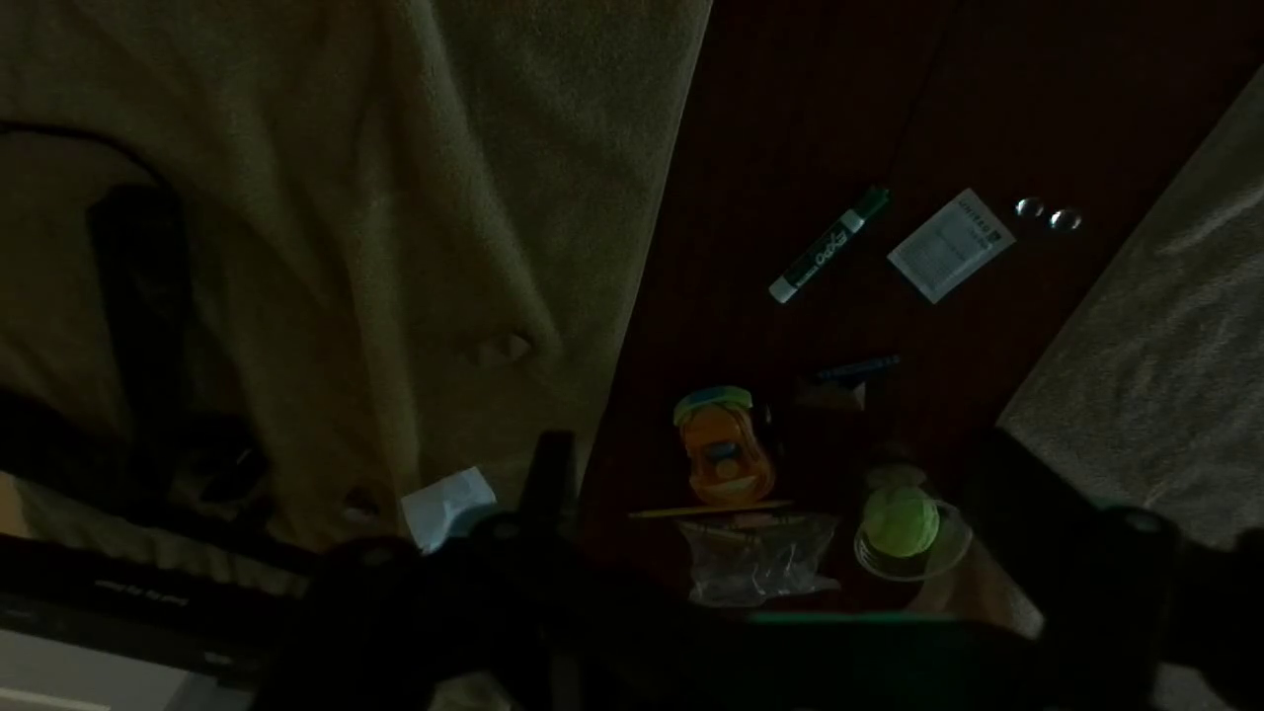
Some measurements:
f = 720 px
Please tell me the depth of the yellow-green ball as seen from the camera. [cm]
61.1 cm.

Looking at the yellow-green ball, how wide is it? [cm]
6.2 cm.

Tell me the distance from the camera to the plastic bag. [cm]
74.0 cm.

